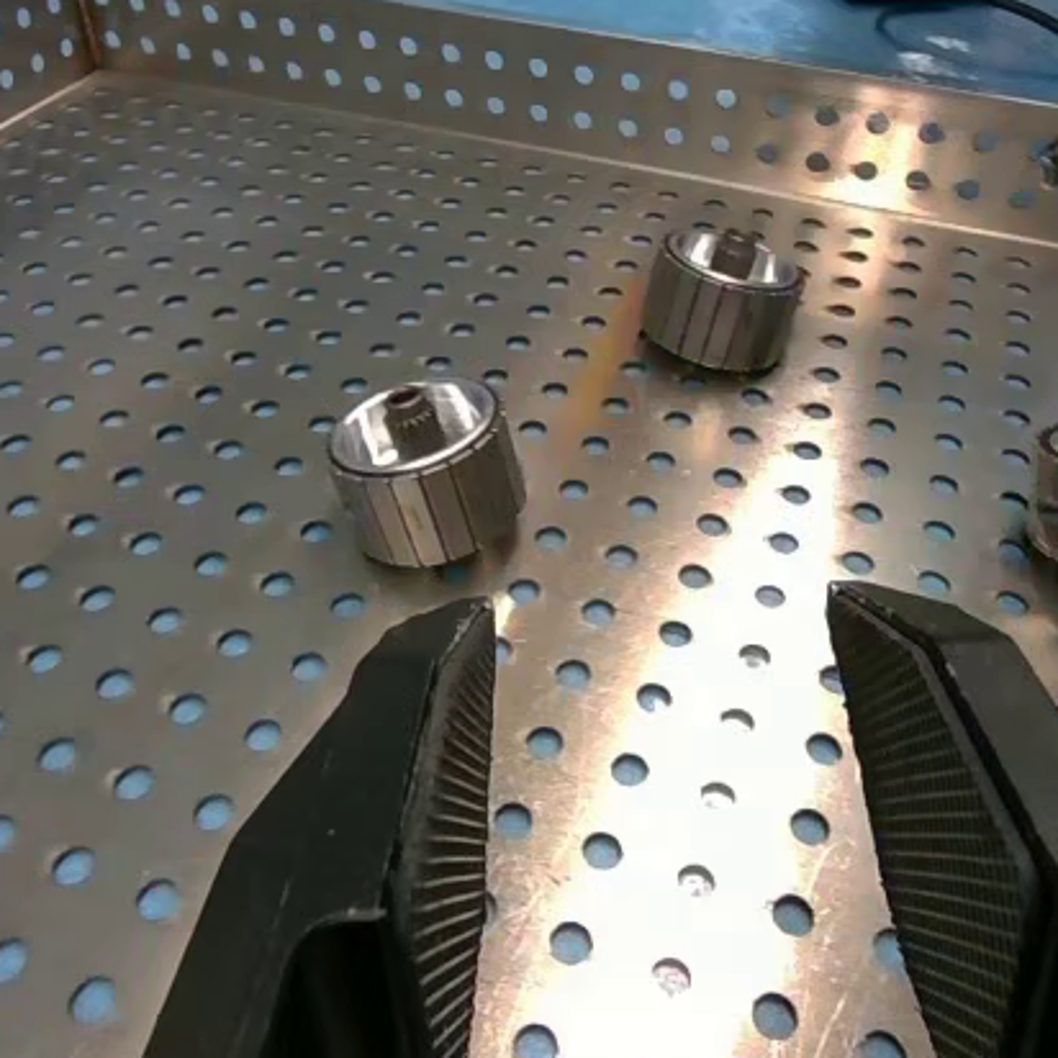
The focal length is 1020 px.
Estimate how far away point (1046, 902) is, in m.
0.063
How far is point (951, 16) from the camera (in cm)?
39.9
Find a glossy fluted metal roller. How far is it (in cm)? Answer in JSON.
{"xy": [427, 473], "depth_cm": 19.5}
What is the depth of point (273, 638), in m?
0.194
